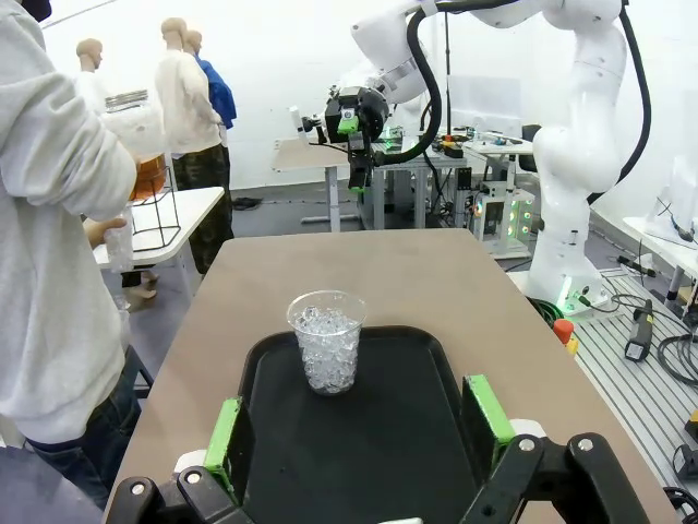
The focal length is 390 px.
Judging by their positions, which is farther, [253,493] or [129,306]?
[129,306]

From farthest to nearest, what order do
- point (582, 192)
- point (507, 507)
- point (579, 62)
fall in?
point (582, 192), point (579, 62), point (507, 507)

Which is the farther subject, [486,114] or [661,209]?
[486,114]

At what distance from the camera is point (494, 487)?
0.08 metres

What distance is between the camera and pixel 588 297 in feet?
2.65

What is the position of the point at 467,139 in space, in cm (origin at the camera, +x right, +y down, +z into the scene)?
(78.7, -102.3, 261.3)

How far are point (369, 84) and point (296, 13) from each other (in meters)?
3.69

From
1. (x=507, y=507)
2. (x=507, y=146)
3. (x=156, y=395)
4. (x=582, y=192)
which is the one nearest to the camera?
(x=507, y=507)

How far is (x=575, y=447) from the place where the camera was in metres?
0.09

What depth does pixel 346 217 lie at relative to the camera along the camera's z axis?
3392mm

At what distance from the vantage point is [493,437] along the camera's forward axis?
0.351ft

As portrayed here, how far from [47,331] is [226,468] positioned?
1.452 ft

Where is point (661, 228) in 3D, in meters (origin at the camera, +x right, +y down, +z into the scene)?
(1.001, -0.177, 1.016)

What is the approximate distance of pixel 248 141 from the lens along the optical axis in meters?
3.92

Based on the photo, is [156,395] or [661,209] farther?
[661,209]

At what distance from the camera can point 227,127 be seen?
245.7 centimetres

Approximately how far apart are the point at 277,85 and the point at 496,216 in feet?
8.59

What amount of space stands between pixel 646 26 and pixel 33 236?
3.67 m

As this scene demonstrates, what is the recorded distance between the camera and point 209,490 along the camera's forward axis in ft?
0.29

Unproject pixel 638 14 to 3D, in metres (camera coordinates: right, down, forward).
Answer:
(2.246, -2.135, 1.999)

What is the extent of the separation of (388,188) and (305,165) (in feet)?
3.60

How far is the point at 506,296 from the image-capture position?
0.67 m

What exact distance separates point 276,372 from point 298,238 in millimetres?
452
